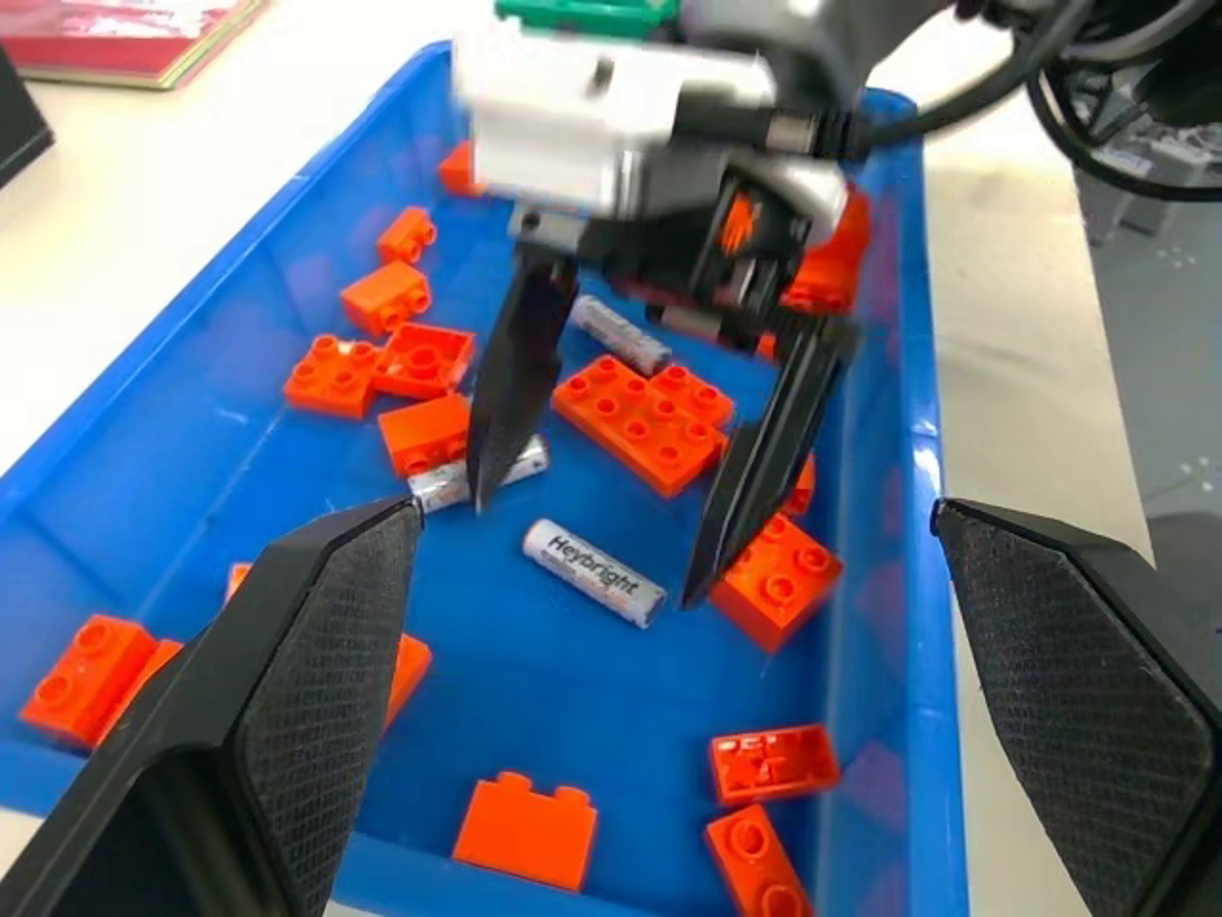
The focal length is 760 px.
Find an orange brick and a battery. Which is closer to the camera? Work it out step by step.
Orange brick: pixel (520, 831), depth: about 17.5 cm
Battery: pixel (617, 587), depth: about 22.2 cm
Comparison: 17.5 < 22.2
Closer to the camera: orange brick
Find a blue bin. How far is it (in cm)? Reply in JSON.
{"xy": [180, 463], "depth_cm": 22.9}
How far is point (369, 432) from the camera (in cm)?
26.8
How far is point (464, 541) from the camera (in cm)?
24.1
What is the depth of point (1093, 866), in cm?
6.7
